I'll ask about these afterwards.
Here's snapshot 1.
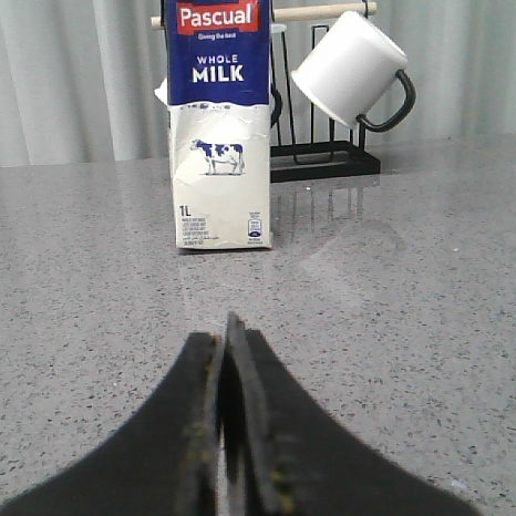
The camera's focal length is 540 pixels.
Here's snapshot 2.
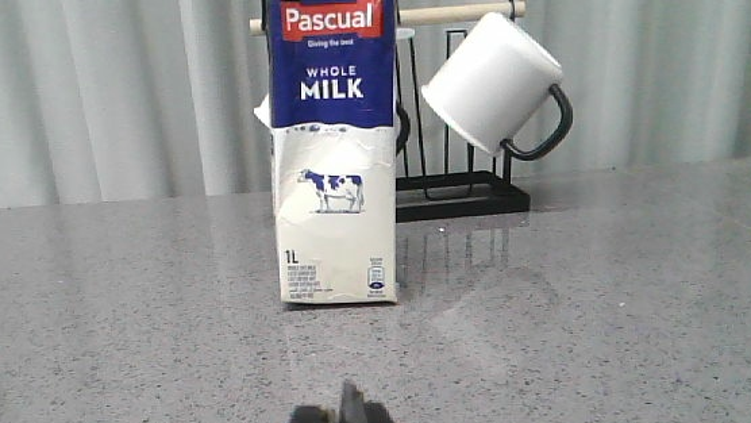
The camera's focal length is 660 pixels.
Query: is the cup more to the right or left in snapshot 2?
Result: Right
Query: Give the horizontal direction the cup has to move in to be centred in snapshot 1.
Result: Left
